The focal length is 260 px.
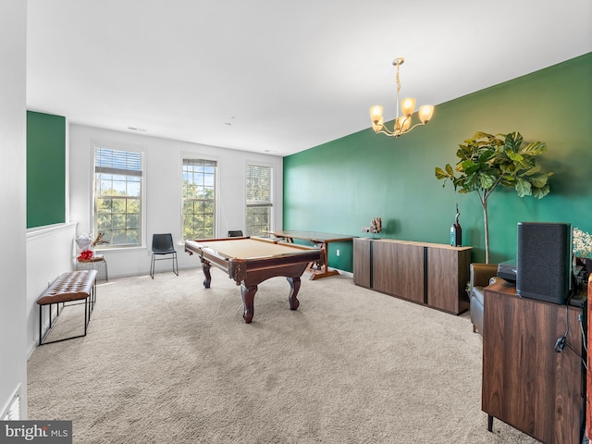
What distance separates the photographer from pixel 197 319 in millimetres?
3004

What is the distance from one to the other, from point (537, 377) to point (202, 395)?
1.91 metres

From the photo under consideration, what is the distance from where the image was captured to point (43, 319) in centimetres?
259

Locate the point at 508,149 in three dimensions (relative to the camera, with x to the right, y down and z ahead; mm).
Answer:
(2227, -762, 2717)

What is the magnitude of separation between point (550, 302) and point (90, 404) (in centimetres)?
266

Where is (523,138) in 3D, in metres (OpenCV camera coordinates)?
(2.57, -0.95, 2.94)

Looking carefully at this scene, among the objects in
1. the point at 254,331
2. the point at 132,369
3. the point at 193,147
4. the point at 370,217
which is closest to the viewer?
the point at 132,369

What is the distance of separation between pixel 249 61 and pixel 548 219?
359 cm

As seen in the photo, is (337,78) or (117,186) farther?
(117,186)

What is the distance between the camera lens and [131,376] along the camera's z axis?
6.39 ft

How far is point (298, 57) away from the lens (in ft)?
8.45

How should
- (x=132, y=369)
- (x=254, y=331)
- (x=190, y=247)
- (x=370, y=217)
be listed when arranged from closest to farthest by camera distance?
(x=132, y=369) → (x=254, y=331) → (x=190, y=247) → (x=370, y=217)

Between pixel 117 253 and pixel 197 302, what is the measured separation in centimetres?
256

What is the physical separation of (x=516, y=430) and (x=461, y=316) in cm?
180

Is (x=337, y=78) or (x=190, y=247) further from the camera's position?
(x=190, y=247)

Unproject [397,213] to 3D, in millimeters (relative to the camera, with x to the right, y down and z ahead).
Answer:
(1697, -147, 4340)

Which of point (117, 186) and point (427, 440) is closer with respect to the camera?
point (427, 440)

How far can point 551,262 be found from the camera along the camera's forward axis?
1.20 m

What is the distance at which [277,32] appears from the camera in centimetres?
221

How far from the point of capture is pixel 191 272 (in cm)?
542

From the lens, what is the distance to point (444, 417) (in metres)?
1.54

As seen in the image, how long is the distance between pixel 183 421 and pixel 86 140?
5.23 meters

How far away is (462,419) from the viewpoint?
1531 millimetres
